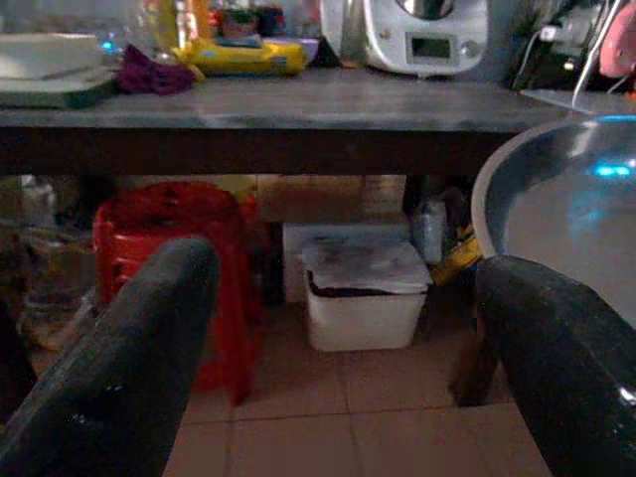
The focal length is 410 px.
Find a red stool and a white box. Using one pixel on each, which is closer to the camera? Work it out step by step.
Red stool: pixel (144, 218), depth ≈ 82.7 cm
White box: pixel (352, 323), depth ≈ 106.3 cm
Depths: 82.7 < 106.3
Closer: red stool
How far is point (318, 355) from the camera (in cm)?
112.0
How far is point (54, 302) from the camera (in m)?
1.048
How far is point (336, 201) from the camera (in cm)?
115.4
